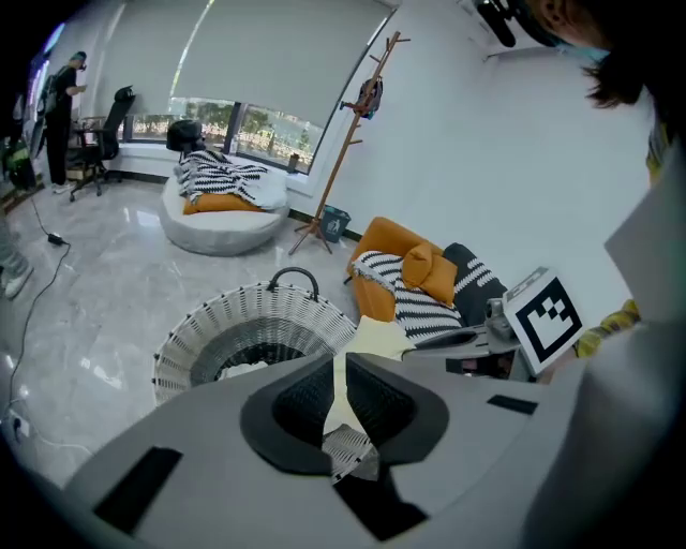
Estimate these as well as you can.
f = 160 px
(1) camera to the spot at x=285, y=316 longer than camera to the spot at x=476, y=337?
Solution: yes
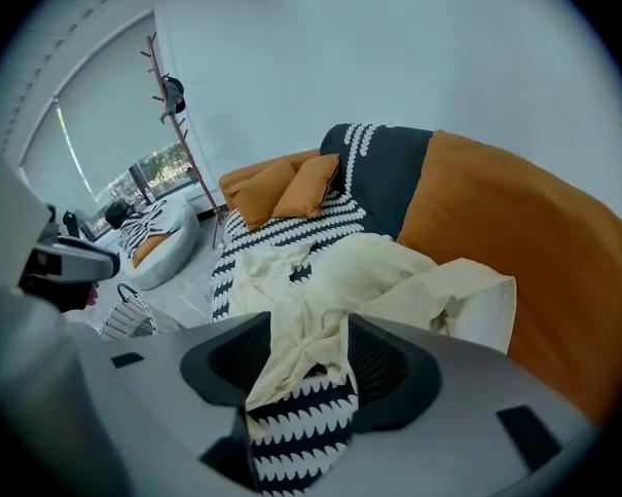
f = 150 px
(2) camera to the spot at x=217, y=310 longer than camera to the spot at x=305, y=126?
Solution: no
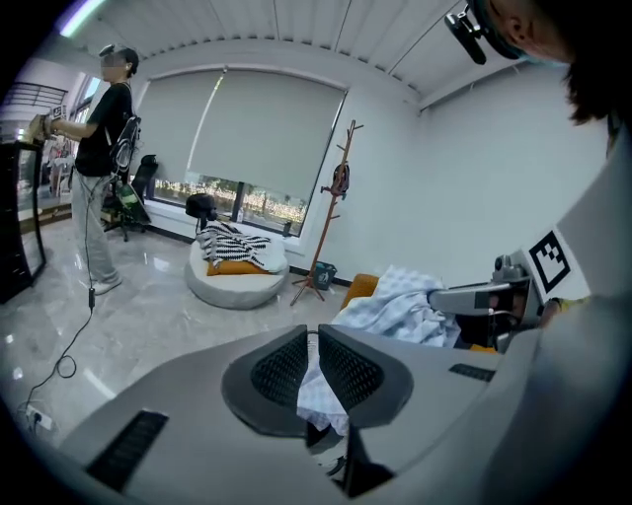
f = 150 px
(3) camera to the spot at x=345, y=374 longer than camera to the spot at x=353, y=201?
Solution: no
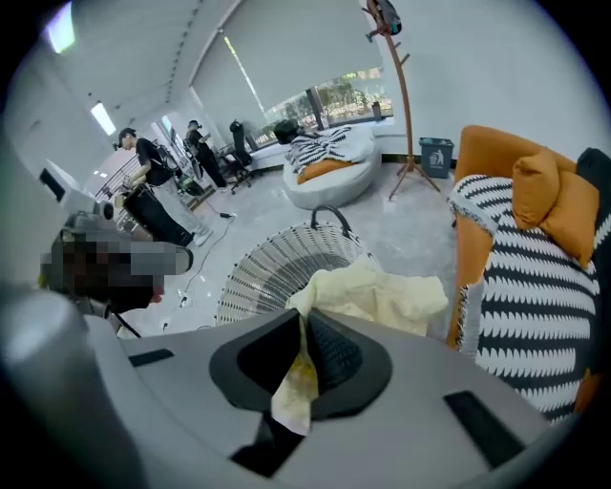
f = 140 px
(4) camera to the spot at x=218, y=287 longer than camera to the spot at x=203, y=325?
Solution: yes
